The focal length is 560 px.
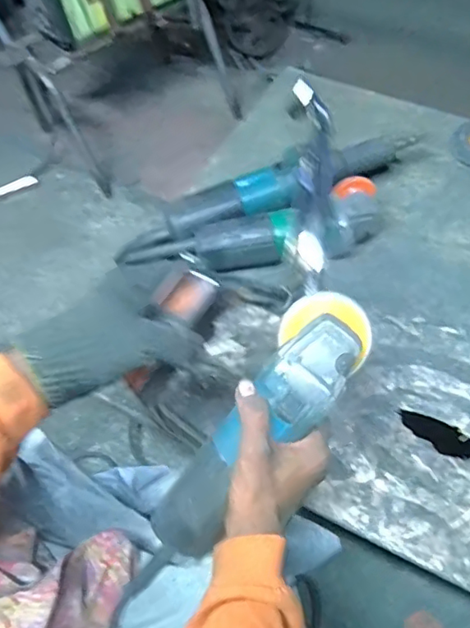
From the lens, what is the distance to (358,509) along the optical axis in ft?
1.898

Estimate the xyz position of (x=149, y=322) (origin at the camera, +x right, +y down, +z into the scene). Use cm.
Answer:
(-6.7, 1.0, 46.5)

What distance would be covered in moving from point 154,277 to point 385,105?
634 mm

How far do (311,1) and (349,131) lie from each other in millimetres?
1344

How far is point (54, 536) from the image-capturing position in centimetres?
59.9

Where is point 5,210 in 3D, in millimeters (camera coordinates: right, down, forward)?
(-527, -228, 1416)

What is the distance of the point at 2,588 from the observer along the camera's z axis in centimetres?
47.2

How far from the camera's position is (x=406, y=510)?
0.575 metres

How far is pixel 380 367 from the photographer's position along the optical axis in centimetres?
67.5

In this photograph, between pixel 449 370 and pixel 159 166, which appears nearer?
pixel 449 370

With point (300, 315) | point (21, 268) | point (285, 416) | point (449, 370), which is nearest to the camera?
point (285, 416)

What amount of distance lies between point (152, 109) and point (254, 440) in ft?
4.453

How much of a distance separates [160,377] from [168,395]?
0.161 metres

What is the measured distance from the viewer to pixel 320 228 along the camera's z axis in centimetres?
72.6

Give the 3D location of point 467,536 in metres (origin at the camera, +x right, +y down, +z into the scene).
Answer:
(0.251, 0.239, 0.549)

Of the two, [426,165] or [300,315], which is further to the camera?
[426,165]

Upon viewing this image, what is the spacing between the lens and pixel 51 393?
441mm

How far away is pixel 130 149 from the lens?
156.2 cm

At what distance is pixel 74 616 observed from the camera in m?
0.474

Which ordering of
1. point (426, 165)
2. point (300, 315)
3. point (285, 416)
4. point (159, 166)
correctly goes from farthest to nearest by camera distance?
point (159, 166) → point (426, 165) → point (300, 315) → point (285, 416)

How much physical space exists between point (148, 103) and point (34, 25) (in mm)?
386

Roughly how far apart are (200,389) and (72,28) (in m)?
0.844
